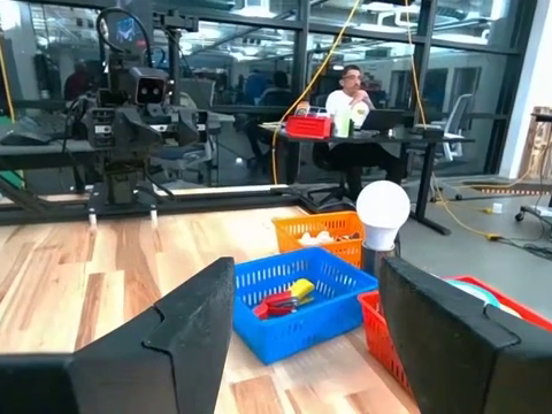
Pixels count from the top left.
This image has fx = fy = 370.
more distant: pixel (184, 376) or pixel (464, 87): pixel (464, 87)
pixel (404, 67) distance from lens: 4.03 m
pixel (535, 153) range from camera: 4.45 m
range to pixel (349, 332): 0.41 m
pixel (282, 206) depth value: 0.83 m
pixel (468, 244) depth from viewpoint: 2.99 m
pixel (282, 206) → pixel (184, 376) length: 0.77 m
